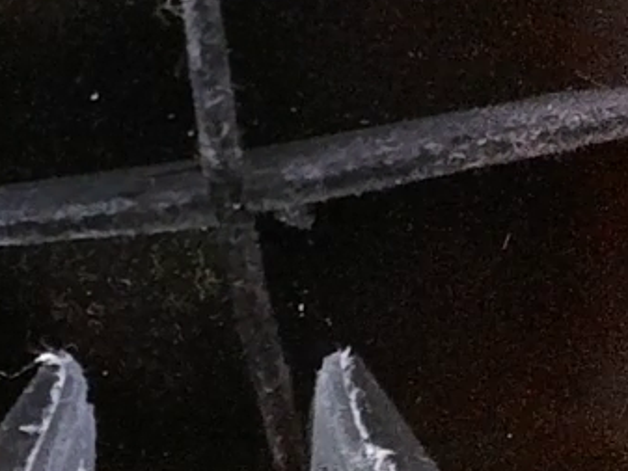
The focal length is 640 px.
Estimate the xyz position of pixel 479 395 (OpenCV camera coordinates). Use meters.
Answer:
(0.039, 0.037, 0.143)

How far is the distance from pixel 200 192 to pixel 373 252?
2.50 inches

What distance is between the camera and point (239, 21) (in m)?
0.125

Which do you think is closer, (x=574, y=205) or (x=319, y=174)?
(x=319, y=174)

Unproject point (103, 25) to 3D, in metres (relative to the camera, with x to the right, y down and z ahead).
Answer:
(-0.042, -0.043, 0.120)

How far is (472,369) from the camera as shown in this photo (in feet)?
0.466

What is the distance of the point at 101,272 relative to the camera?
0.130 meters

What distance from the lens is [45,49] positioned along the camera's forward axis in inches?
4.68

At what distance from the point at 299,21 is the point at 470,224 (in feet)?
0.188

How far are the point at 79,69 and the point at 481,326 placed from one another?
10.3 centimetres

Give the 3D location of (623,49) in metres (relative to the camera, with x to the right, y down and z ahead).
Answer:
(0.064, -0.035, 0.116)

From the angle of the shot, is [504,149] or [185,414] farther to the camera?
[185,414]

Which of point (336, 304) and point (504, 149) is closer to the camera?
point (504, 149)

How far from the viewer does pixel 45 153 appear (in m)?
0.123

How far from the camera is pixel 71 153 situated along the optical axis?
0.124 meters

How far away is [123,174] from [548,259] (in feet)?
0.311

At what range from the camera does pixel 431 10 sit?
0.426ft

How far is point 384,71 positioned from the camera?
0.131 metres

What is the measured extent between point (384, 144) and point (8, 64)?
8.2 cm

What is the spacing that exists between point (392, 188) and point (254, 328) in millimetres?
65

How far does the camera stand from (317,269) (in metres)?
0.134
